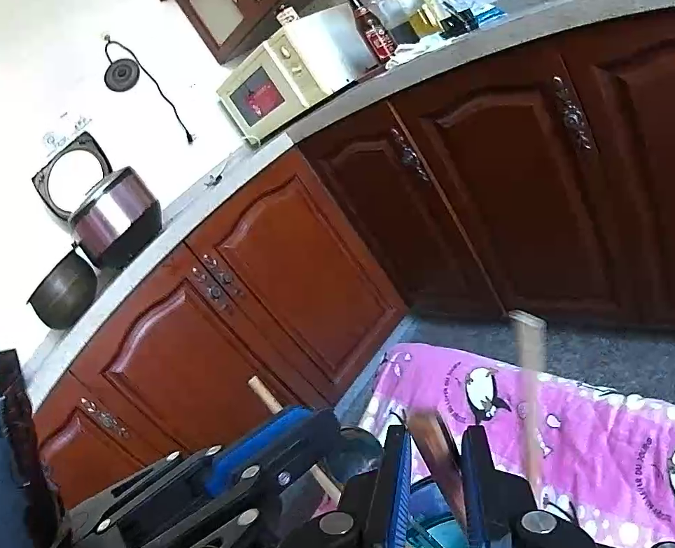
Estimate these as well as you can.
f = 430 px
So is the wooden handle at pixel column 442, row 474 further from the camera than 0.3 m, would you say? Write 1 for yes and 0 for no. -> 0
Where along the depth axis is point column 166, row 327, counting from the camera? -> Approx. 1.00 m.
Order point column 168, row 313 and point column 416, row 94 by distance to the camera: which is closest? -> Point column 416, row 94.
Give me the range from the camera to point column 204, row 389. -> Approx. 1.05 m.
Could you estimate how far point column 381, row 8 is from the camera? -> Approx. 1.06 m.
